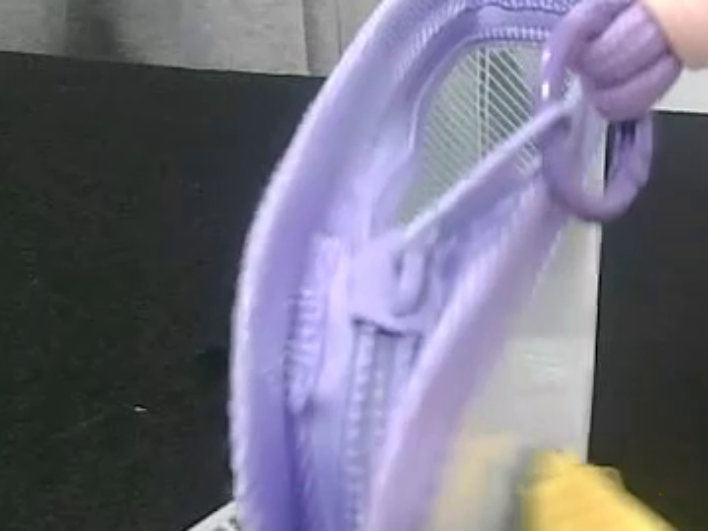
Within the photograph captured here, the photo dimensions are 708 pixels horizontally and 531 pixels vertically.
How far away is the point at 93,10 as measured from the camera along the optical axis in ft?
1.996

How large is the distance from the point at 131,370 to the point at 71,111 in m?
0.159

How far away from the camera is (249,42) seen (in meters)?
0.640

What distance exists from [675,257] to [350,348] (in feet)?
1.045

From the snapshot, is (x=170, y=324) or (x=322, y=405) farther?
(x=170, y=324)

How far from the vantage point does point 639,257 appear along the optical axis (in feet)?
1.254

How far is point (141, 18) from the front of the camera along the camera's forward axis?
617mm

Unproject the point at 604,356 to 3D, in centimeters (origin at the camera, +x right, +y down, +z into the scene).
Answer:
(9.4, 3.4, 32.8)

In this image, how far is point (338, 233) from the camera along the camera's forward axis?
0.109 meters

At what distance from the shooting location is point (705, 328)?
352mm

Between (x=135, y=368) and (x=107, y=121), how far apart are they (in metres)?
0.149

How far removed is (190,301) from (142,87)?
0.473ft

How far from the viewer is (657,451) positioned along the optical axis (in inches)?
11.57

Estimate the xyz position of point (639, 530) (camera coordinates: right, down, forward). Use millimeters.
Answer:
(36, 33, 106)

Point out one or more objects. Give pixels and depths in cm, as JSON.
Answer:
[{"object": "zipper slider", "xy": [381, 291], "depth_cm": 10.4}]

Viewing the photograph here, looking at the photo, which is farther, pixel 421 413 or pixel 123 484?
pixel 123 484

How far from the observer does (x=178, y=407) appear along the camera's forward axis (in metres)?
0.290

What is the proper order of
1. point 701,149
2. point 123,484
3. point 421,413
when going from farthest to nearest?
point 701,149, point 123,484, point 421,413
